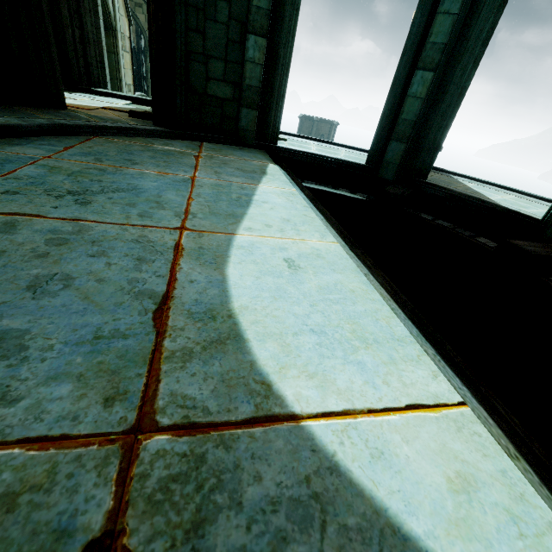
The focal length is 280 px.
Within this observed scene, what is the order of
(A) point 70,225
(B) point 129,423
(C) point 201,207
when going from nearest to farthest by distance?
(B) point 129,423
(A) point 70,225
(C) point 201,207

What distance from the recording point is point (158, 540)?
714 millimetres

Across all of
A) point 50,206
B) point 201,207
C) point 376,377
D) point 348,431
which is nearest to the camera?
point 348,431

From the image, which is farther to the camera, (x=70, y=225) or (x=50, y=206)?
(x=50, y=206)

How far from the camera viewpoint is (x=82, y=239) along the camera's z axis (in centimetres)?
184

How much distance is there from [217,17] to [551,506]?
23.5 ft

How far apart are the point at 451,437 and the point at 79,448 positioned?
4.39 feet

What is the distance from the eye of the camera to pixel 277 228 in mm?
2607

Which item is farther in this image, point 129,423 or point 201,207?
point 201,207

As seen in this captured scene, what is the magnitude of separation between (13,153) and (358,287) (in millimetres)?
3902

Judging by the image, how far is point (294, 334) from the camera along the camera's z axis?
145 centimetres

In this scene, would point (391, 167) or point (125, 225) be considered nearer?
point (125, 225)

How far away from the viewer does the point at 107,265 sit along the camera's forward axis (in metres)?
1.66

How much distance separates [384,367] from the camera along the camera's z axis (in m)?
1.36

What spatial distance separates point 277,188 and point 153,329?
2942 millimetres

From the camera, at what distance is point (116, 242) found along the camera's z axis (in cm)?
188

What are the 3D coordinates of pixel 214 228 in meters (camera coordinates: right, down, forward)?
(-0.53, -0.41, 2.36)

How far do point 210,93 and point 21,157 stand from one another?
3.84m

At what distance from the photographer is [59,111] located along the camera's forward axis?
5434mm

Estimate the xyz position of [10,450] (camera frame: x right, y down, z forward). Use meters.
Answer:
(-0.78, 0.52, 0.82)

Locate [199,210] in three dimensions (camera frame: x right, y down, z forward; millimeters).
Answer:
(-725, -618, 2621)

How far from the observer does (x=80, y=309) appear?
1.33m

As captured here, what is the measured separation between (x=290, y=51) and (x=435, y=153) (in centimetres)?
365
